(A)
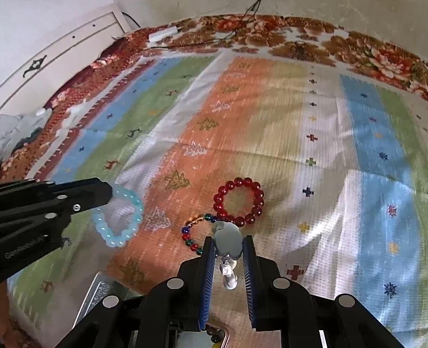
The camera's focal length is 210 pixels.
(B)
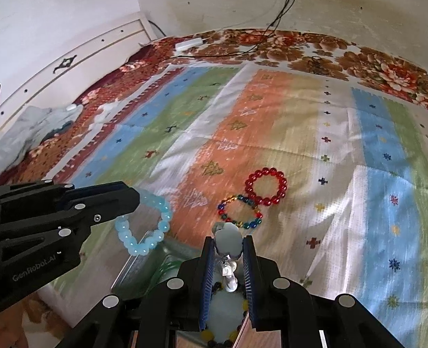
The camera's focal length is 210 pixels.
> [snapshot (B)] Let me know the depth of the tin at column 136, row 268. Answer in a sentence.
The estimated depth of the tin at column 136, row 268 from the camera is 21.6 cm.
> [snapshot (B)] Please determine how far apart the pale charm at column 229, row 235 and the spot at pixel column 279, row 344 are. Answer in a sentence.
Going straight from the pale charm at column 229, row 235 to the spot at pixel column 279, row 344 covers 16.4 cm.
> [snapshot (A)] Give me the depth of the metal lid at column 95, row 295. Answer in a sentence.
The distance from the camera to the metal lid at column 95, row 295 is 16.6 cm.
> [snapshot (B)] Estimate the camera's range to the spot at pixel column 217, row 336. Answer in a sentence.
In camera coordinates, the spot at pixel column 217, row 336 has a depth of 19.0 cm.
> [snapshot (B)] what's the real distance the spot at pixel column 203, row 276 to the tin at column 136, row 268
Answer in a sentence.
In the real scene, the spot at pixel column 203, row 276 and the tin at column 136, row 268 are separated by 17.4 cm, point to point.
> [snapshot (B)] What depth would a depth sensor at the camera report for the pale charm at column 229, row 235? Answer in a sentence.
The camera's distance to the pale charm at column 229, row 235 comes out to 11.8 cm.
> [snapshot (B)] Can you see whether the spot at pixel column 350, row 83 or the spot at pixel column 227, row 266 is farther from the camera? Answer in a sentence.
Measured from the camera, the farther of the spot at pixel column 350, row 83 and the spot at pixel column 227, row 266 is the spot at pixel column 350, row 83.
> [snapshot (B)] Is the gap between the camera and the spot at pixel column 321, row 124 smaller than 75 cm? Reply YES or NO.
YES.
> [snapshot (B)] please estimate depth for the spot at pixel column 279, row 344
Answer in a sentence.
The estimated depth of the spot at pixel column 279, row 344 from the camera is 16.4 cm.
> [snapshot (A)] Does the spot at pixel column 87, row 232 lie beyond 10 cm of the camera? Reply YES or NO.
YES.
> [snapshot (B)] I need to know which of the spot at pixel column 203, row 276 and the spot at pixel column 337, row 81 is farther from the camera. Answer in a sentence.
Between the spot at pixel column 203, row 276 and the spot at pixel column 337, row 81, the greater distance from the camera belongs to the spot at pixel column 337, row 81.
